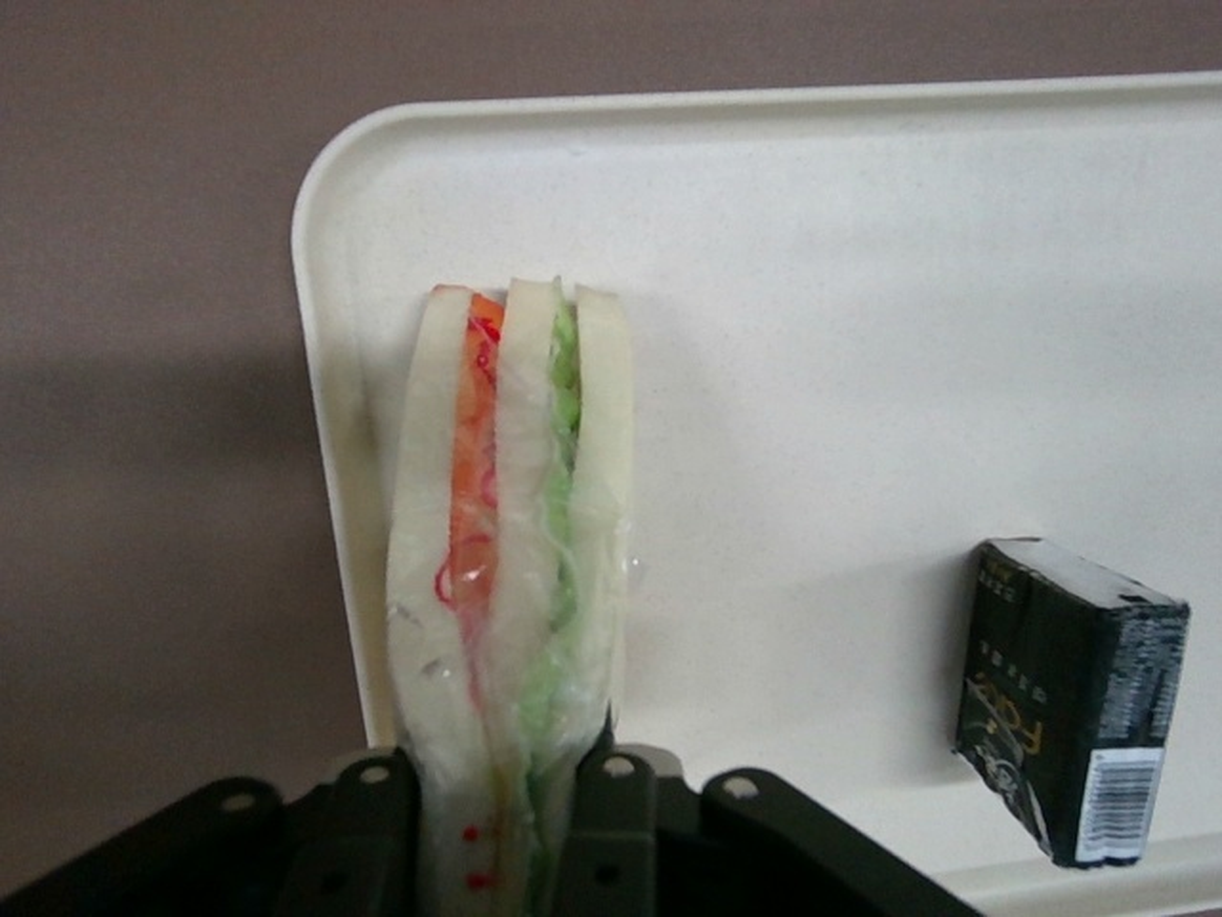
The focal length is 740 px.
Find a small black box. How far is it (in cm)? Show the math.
Pixel: (1070, 698)
Endpoints: (1040, 848), (1087, 562)
Apparent size = √((1087 - 1040)² + (848 - 562)²) = 290 px
True size ≈ 7.7 cm
Depth = focal length · true size / apparent size = 740 · 7.7 / 290 = 19.6 cm
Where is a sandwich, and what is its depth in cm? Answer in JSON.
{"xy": [506, 574], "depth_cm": 12.5}
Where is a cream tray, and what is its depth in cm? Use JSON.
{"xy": [841, 344], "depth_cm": 21.1}
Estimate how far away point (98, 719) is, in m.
0.214
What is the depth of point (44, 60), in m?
0.180
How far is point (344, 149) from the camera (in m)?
0.183
